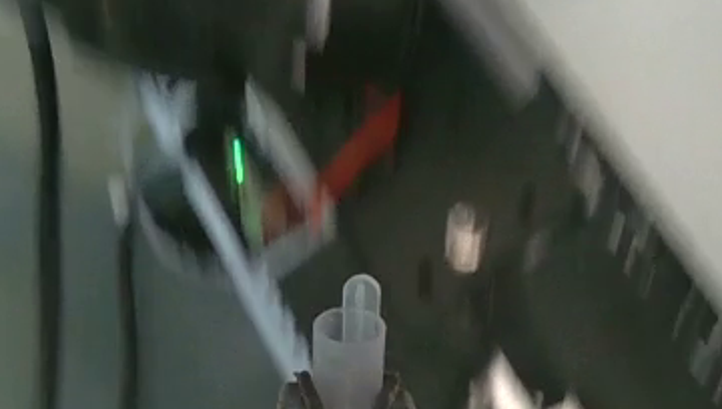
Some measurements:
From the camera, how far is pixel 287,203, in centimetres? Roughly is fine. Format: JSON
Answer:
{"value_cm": 31}
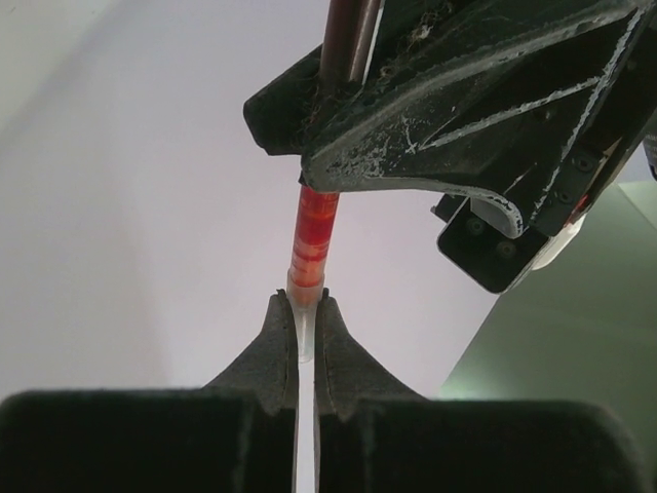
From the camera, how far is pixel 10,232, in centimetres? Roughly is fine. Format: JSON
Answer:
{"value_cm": 69}
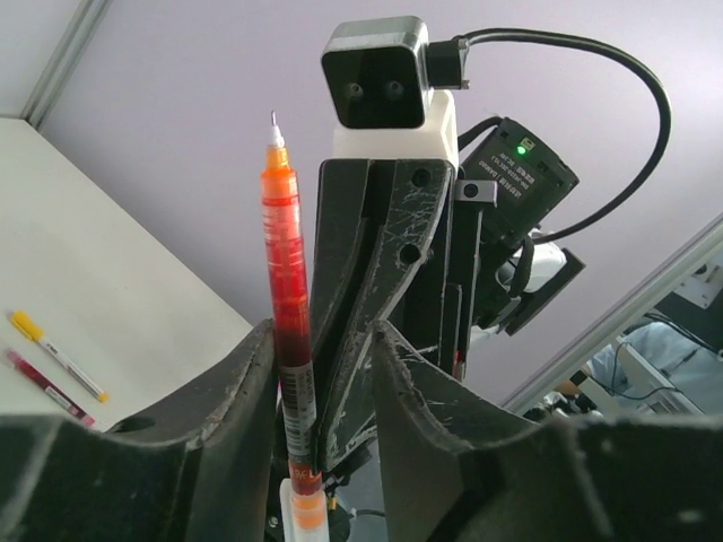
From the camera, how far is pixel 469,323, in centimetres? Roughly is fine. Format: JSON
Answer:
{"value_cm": 22}
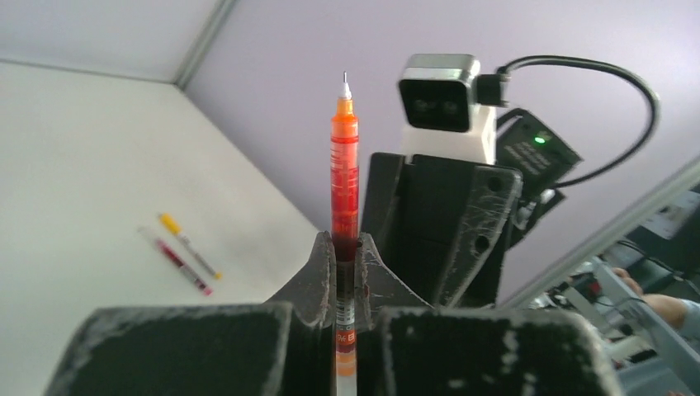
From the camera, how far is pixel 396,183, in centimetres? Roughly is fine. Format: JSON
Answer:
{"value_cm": 21}
